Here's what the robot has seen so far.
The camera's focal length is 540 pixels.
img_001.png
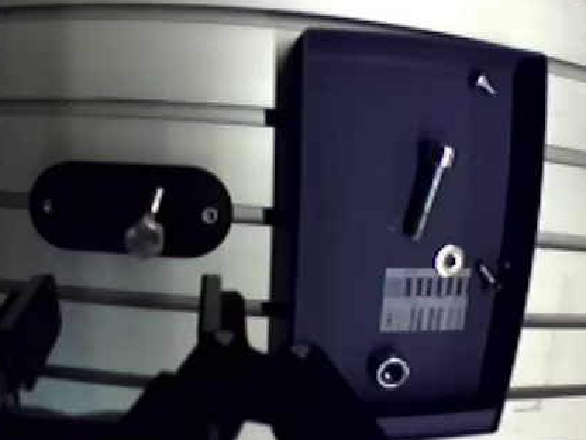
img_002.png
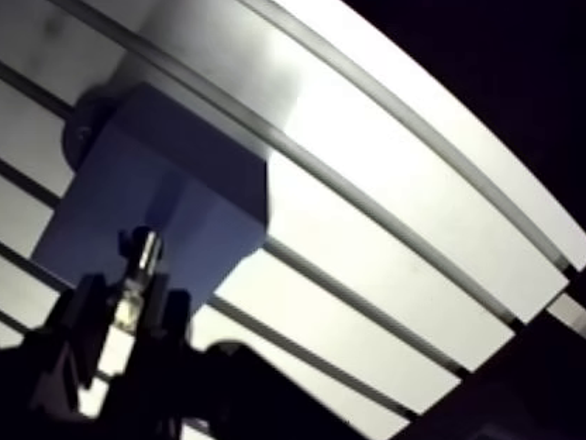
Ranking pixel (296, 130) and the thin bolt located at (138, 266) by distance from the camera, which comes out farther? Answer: pixel (296, 130)
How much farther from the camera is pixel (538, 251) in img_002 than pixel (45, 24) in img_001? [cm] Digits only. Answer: 6.2
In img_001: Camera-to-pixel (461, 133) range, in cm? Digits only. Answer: 27.0
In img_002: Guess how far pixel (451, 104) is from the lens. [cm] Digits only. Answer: 26.2
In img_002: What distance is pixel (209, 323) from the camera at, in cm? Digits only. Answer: 31.7
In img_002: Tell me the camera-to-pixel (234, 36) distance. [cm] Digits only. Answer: 24.2
